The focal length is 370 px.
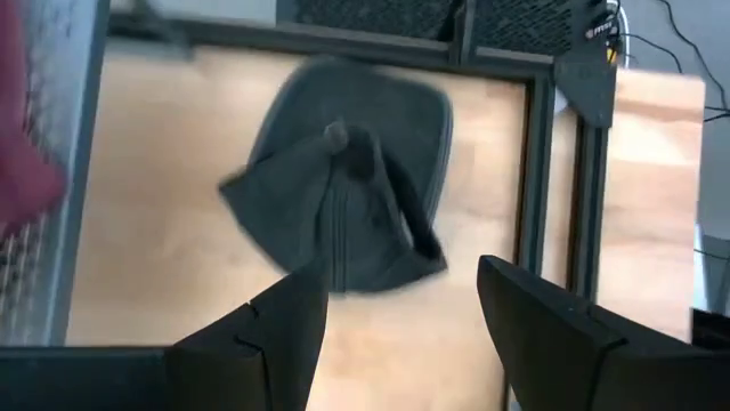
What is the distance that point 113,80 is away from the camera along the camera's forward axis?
354 mm

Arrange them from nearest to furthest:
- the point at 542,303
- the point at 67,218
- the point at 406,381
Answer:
the point at 542,303, the point at 67,218, the point at 406,381

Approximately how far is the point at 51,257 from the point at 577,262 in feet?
1.33

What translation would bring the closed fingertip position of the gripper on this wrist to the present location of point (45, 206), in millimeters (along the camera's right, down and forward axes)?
(-196, -20, 99)

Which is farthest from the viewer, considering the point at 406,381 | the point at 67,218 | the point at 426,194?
the point at 406,381

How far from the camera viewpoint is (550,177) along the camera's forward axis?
0.35 m

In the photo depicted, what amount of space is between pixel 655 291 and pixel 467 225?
193 millimetres

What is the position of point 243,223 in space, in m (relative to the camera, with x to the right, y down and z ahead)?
(-0.116, 0.014, 0.344)

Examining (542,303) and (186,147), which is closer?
(542,303)

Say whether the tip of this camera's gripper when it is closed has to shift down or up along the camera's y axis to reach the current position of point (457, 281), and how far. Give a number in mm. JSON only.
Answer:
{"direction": "down", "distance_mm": 52}

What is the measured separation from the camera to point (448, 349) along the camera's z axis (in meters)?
0.35

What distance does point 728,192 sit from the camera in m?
1.12

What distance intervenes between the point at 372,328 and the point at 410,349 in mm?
42

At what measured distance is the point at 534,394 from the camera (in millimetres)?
77

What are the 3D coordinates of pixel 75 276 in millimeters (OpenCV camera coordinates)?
(-277, 65, 345)

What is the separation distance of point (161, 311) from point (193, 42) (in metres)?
0.26

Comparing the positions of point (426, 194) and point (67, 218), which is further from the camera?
point (426, 194)

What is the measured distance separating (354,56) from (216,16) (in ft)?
0.46

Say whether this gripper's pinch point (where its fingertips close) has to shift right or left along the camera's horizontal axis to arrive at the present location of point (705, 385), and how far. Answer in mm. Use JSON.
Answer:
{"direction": "right", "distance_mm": 28}

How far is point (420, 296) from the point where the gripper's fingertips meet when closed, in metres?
0.26

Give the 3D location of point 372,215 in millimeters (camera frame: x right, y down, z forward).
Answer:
(5, 6, 331)

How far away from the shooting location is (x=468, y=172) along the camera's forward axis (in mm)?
358

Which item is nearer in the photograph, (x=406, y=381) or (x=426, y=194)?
(x=426, y=194)

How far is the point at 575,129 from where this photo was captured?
1.154ft

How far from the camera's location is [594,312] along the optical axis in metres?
0.07

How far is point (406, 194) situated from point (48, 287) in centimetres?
24.5

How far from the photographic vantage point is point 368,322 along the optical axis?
35.1cm
